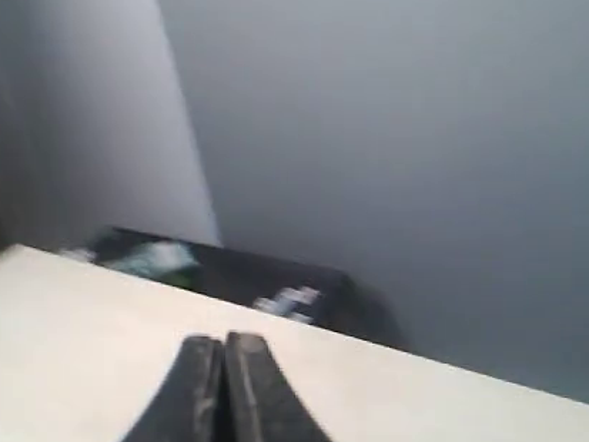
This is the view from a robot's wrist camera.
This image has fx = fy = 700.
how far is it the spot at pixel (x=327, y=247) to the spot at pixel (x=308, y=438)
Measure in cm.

~95 centimeters.

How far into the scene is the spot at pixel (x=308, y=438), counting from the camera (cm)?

~9 centimeters.

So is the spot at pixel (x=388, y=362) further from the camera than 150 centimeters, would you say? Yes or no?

No.

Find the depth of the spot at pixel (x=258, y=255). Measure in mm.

~1160 millimeters.

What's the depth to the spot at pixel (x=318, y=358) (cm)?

~67 centimeters.

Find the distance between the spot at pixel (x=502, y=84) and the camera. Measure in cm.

~76 centimeters.

